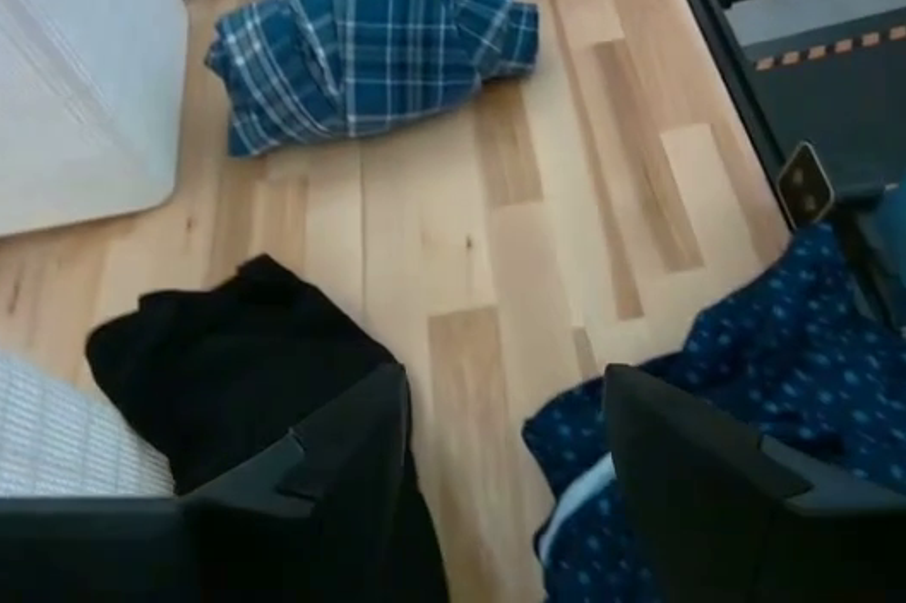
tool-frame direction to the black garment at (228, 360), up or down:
down
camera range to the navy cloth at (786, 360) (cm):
26.4
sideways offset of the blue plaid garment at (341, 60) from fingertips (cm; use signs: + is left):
8.8
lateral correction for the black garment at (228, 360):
left
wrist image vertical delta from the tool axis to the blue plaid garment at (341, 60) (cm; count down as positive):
-8.1
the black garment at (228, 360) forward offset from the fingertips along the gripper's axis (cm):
19.0
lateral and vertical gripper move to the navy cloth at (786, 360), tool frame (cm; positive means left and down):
-15.0, 6.2
